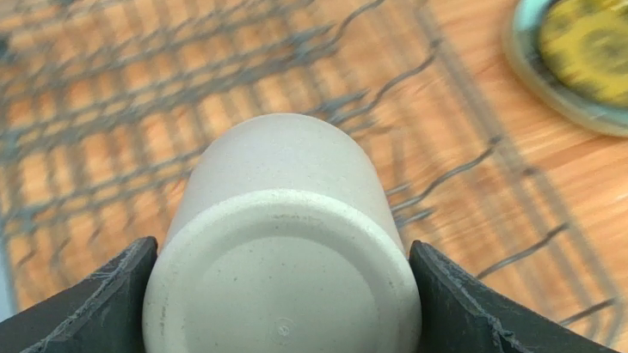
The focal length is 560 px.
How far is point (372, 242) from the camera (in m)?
0.113
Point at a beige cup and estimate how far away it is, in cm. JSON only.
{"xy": [283, 301], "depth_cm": 11.4}
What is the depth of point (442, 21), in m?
0.582
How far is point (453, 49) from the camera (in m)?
0.567
